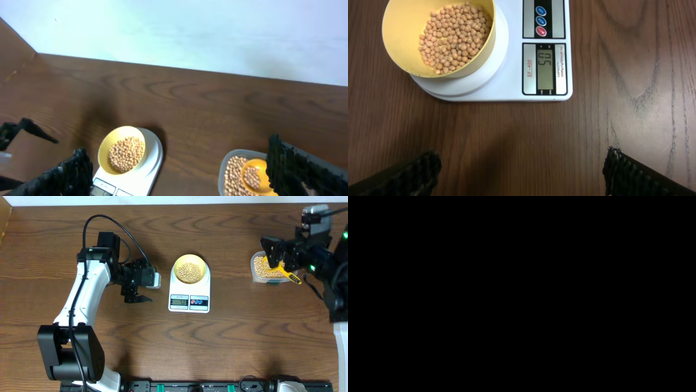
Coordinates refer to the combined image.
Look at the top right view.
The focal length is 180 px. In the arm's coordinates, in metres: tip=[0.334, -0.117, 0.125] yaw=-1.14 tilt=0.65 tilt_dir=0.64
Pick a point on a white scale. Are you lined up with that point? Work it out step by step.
White scale: at (510, 81)
Where the gripper would land, going straight down: (537, 144)
Gap right in the picture ≈ -0.031 m
Gap up in the picture ≈ 0.074 m
Picture right, in the arm's axes = (cos(yaw), sin(yaw)) = (cos(-1.14), sin(-1.14)) = (0.418, -0.909)
Picture up, in the arm's axes = (-sin(yaw), cos(yaw)) = (0.909, 0.418)
Move = gap right × picture right + gap up × picture up = -0.031 × (0.418, -0.909) + 0.074 × (0.909, 0.418) = (0.054, 0.059) m
Goal = tip + move = (0.334, -0.117) + (0.054, 0.059) = (0.388, -0.058) m
Distance to move = √(0.054² + 0.059²) = 0.080 m
Lined up (within 0.02 m)? 0.080 ≥ 0.02, so no
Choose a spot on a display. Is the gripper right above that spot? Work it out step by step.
Display: at (546, 60)
Where the gripper would land, going straight down: (537, 144)
Gap right in the picture ≈ 0.012 m
Gap up in the picture ≈ 0.102 m
Picture right, in the arm's axes = (cos(yaw), sin(yaw)) = (cos(-1.14), sin(-1.14)) = (0.418, -0.909)
Picture up, in the arm's axes = (-sin(yaw), cos(yaw)) = (0.909, 0.418)
Move = gap right × picture right + gap up × picture up = 0.012 × (0.418, -0.909) + 0.102 × (0.909, 0.418) = (0.098, 0.032) m
Goal = tip + move = (0.334, -0.117) + (0.098, 0.032) = (0.432, -0.085) m
Distance to move = √(0.098² + 0.032²) = 0.103 m
Lined up (within 0.02 m)? 0.103 ≥ 0.02, so no
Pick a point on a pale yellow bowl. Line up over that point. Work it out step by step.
Pale yellow bowl: at (399, 24)
Where the gripper would land, going straight down: (537, 144)
Gap right in the picture ≈ -0.144 m
Gap up in the picture ≈ 0.128 m
Picture right, in the arm's axes = (cos(yaw), sin(yaw)) = (cos(-1.14), sin(-1.14)) = (0.418, -0.909)
Picture up, in the arm's axes = (-sin(yaw), cos(yaw)) = (0.909, 0.418)
Move = gap right × picture right + gap up × picture up = -0.144 × (0.418, -0.909) + 0.128 × (0.909, 0.418) = (0.056, 0.184) m
Goal = tip + move = (0.334, -0.117) + (0.056, 0.184) = (0.390, 0.067) m
Distance to move = √(0.056² + 0.184²) = 0.192 m
Lined up to begin with (within 0.02 m)? 0.192 ≥ 0.02, so no
